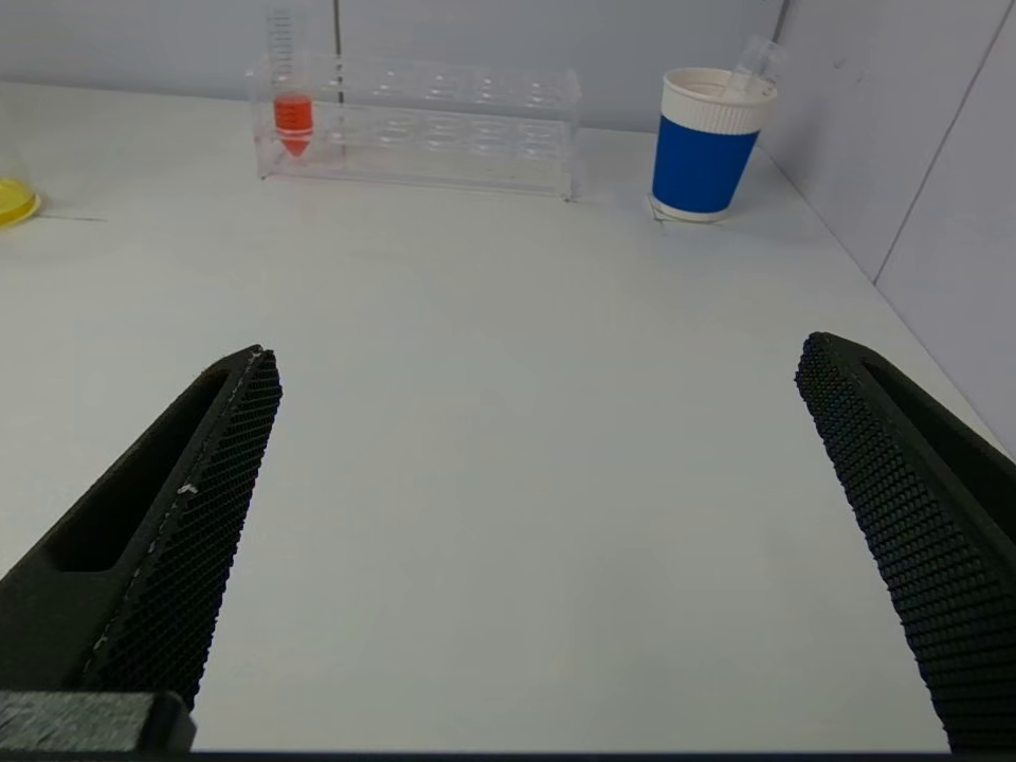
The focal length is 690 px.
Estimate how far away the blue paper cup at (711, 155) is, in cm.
49.9
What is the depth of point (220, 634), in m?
0.228
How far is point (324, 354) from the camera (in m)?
0.352
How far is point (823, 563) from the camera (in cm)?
26.9
